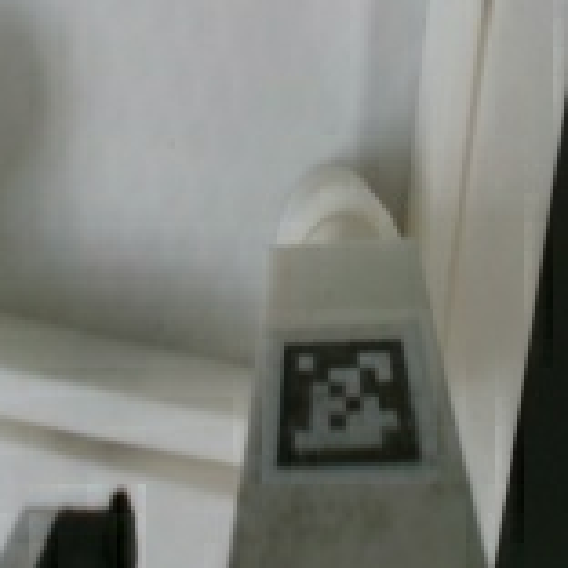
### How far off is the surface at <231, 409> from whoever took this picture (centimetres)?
about 13.9 centimetres

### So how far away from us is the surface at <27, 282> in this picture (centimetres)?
about 15.7 centimetres

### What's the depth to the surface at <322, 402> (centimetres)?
about 8.7 centimetres

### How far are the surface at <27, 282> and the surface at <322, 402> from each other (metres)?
about 0.101 metres

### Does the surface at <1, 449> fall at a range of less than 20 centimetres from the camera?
yes

